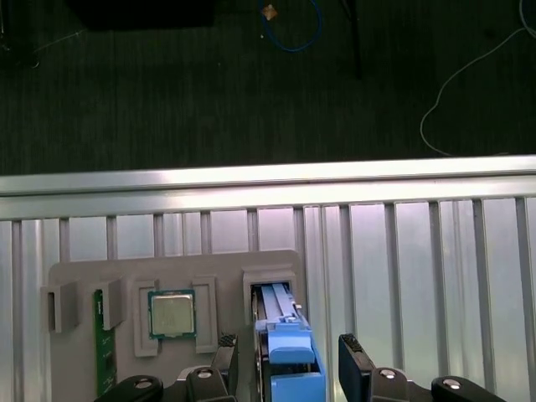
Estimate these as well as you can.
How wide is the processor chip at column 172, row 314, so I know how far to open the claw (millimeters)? My estimate is 35 millimeters.
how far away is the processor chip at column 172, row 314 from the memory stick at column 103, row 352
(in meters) Close to 0.057 meters.
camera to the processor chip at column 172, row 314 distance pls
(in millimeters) 256 millimeters.
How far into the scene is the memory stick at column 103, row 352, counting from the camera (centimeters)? The camera is 24.8 centimeters from the memory stick at column 103, row 352.
